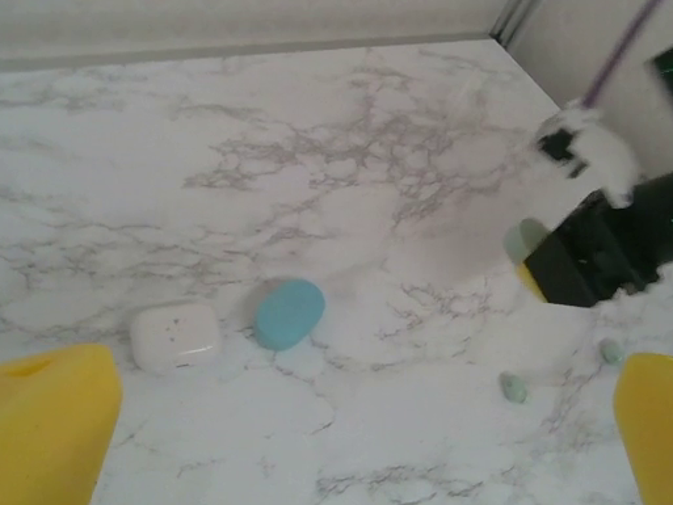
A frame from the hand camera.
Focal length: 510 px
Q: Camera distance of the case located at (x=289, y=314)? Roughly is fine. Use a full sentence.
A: In this image, the depth of the case located at (x=289, y=314) is roughly 0.39 metres.
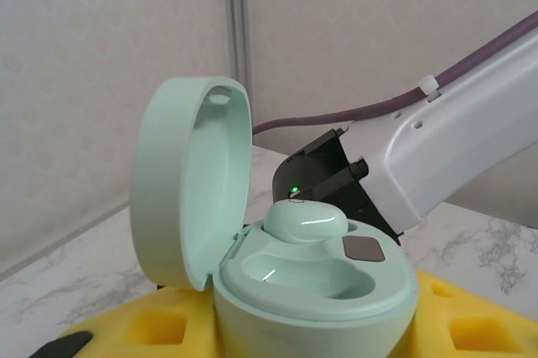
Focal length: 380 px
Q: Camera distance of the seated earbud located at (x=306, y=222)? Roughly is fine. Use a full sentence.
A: In this image, the depth of the seated earbud located at (x=306, y=222) is roughly 0.09 metres.
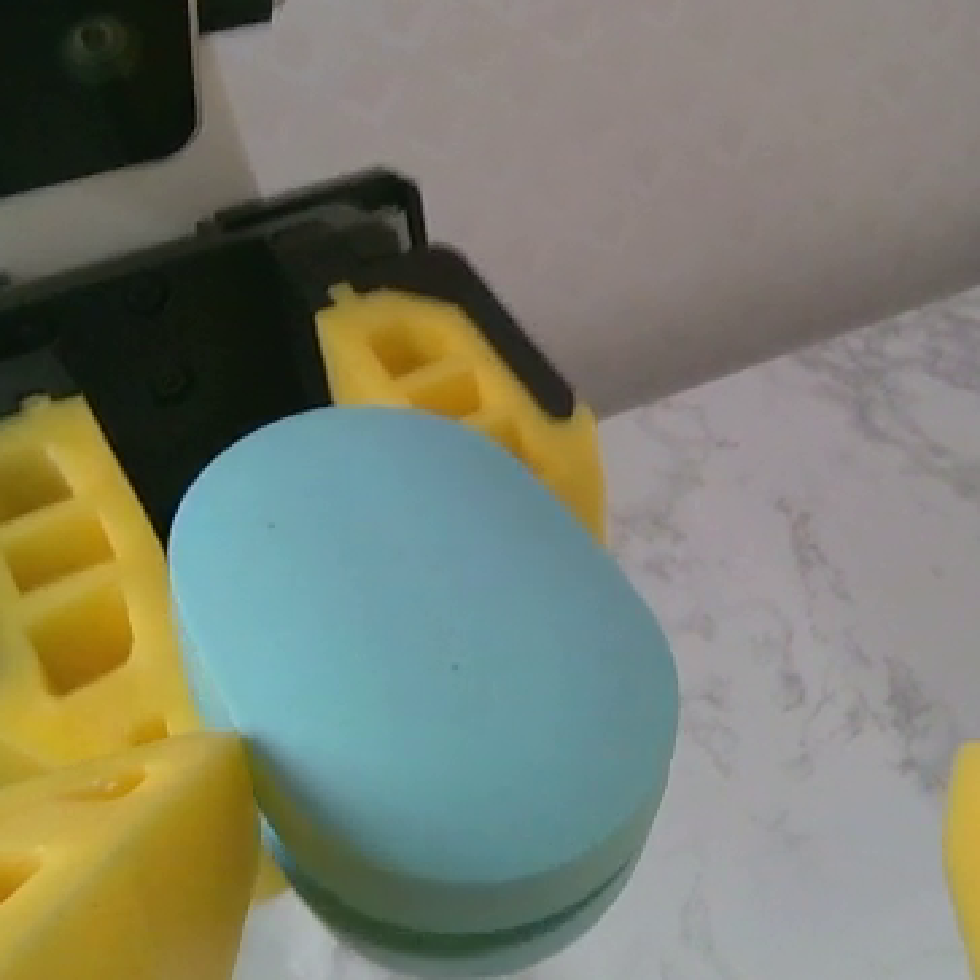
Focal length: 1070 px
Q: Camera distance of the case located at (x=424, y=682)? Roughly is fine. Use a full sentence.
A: In this image, the depth of the case located at (x=424, y=682) is roughly 0.10 metres.
